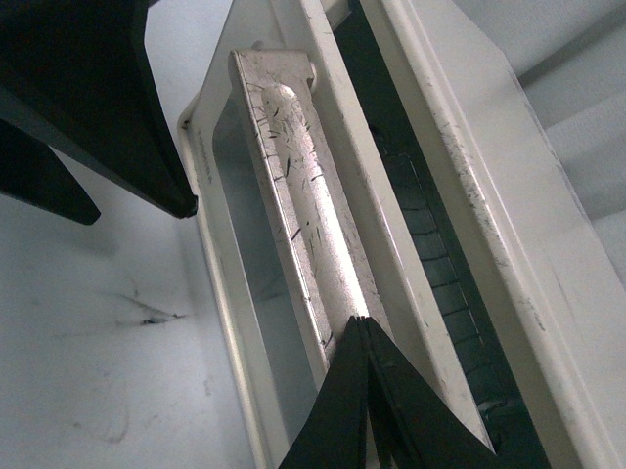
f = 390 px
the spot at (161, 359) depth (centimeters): 22
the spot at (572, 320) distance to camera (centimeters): 14
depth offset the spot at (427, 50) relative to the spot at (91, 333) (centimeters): -6
